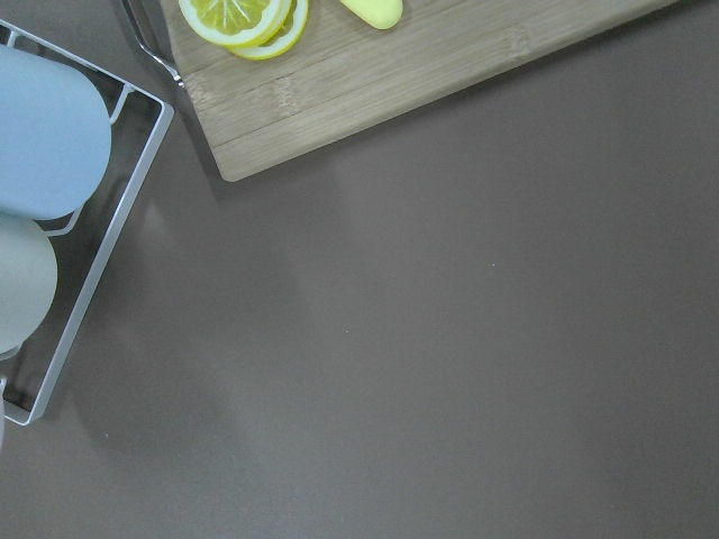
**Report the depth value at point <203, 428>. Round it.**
34 centimeters

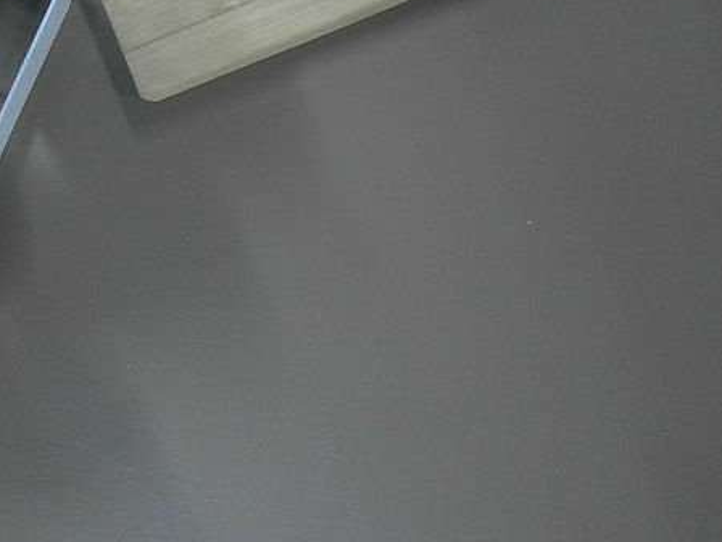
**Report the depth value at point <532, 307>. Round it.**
33 centimeters

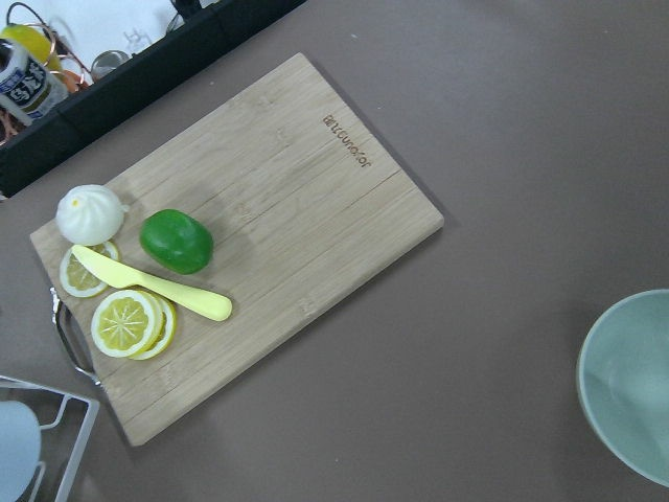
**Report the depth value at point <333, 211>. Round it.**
45 centimeters

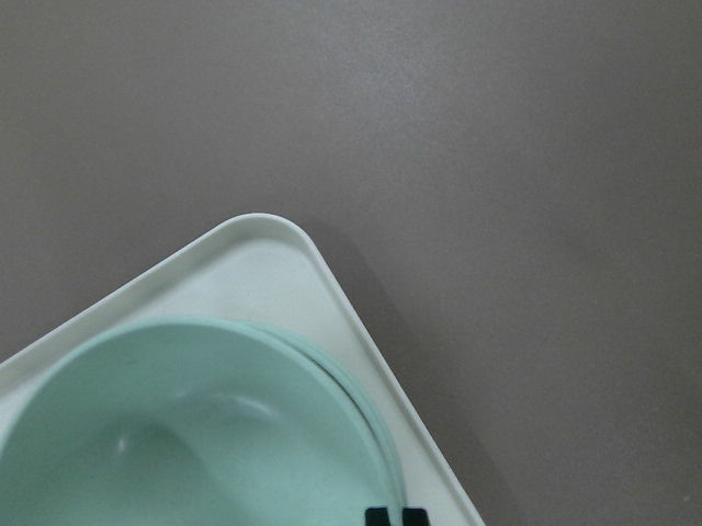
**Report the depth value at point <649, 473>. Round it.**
22 centimeters

